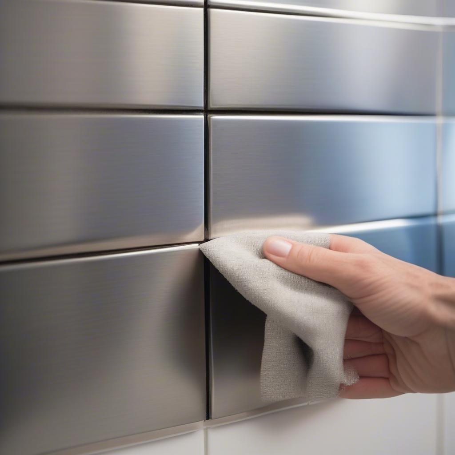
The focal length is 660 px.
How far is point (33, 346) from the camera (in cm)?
39.0
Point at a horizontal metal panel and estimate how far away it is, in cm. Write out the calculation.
Location: (320, 64)
Edges: (210, 57), (434, 71)
Span in the image = √((434 - 210)² + (71 - 57)²) = 224 px
Actual span ≈ 15.0 cm
Distance = focal length × actual span / span in the image = 660 × 15.0 / 224 = 44.2 cm
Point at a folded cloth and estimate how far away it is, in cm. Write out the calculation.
Location: (289, 317)
Edges: (244, 233), (333, 397)
Span in the image = √((333 - 244)² + (397 - 233)²) = 187 px
Actual span ≈ 11.3 cm
Distance = focal length × actual span / span in the image = 660 × 11.3 / 187 = 39.9 cm
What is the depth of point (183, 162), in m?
0.412
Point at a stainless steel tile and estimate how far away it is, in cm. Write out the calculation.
Location: (249, 320)
Edges: (211, 369), (432, 218)
Span in the image = √((432 - 211)² + (369 - 218)²) = 268 px
Actual span ≈ 17.8 cm
Distance = focal length × actual span / span in the image = 660 × 17.8 / 268 = 43.8 cm
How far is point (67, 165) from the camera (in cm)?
38.6
